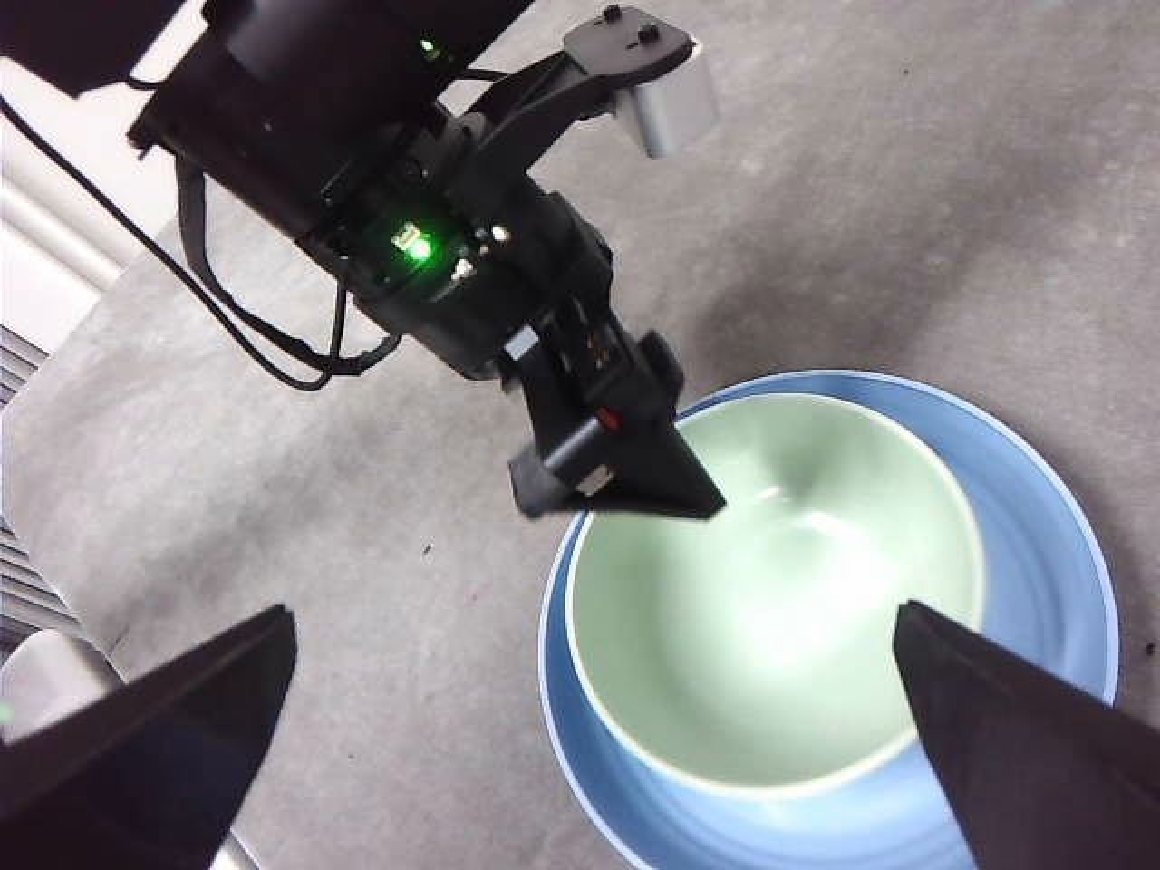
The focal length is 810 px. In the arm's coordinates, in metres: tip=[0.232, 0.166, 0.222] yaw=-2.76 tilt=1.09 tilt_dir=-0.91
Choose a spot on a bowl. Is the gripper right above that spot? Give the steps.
Bowl: at (780, 600)
Where the gripper would land: (875, 859)
Gap right in the image ≈ -0.017 m
Gap up in the image ≈ 0.090 m
Image right, in the arm's axes = (cos(yaw), sin(yaw)) = (cos(-2.76), sin(-2.76)) = (-0.928, -0.372)
Image up, in the arm's axes = (-sin(yaw), cos(yaw)) = (0.372, -0.928)
Move = gap right × image right + gap up × image up = -0.017 × (-0.928, -0.372) + 0.090 × (0.372, -0.928) = (0.049, -0.077) m
Goal = tip + move = (0.232, 0.166) + (0.049, -0.077) = (0.281, 0.089) m
Distance to move = √(0.049² + (-0.077)²) = 0.091 m
Lined up (within 0.02 m)? 0.091 ≥ 0.02, so no
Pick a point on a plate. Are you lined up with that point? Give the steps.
Plate: at (1052, 546)
Where the gripper would land: (875, 859)
Gap right in the image ≈ 0.078 m
Gap up in the image ≈ 0.087 m
Image right, in the arm's axes = (cos(yaw), sin(yaw)) = (cos(-2.76), sin(-2.76)) = (-0.928, -0.372)
Image up, in the arm's axes = (-sin(yaw), cos(yaw)) = (0.372, -0.928)
Move = gap right × image right + gap up × image up = 0.078 × (-0.928, -0.372) + 0.087 × (0.372, -0.928) = (-0.040, -0.110) m
Goal = tip + move = (0.232, 0.166) + (-0.040, -0.110) = (0.192, 0.056) m
Distance to move = √((-0.040)² + (-0.110)²) = 0.117 m
Lined up (within 0.02 m)? 0.117 ≥ 0.02, so no
